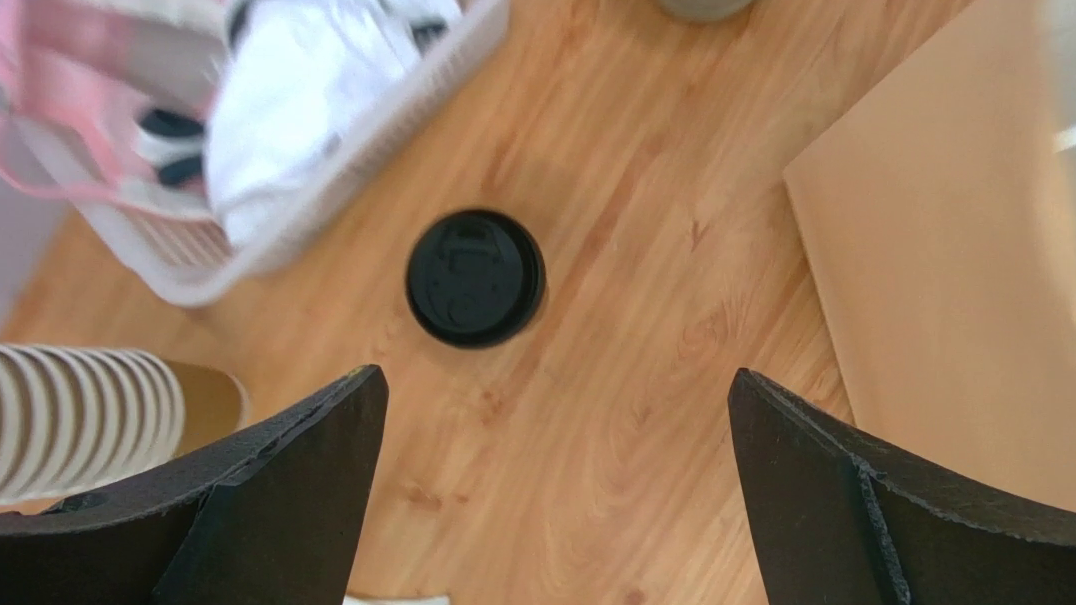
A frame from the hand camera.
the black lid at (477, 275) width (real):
83mm
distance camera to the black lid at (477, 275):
393mm
